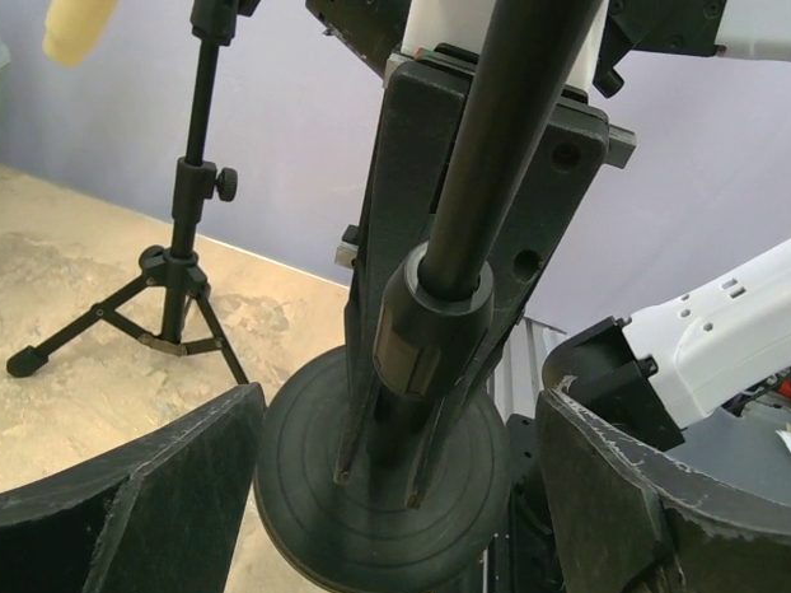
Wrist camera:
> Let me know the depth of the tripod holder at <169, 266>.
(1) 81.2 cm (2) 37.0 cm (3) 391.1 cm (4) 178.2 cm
(2)
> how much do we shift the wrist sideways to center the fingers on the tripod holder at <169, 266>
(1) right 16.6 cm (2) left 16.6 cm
(2)
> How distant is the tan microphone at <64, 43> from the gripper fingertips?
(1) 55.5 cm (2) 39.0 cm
(2)
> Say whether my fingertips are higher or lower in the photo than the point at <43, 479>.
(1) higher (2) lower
(1)
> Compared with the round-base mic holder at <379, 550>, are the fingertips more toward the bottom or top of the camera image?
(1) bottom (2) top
(2)
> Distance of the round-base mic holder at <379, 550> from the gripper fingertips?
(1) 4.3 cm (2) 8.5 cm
(2)
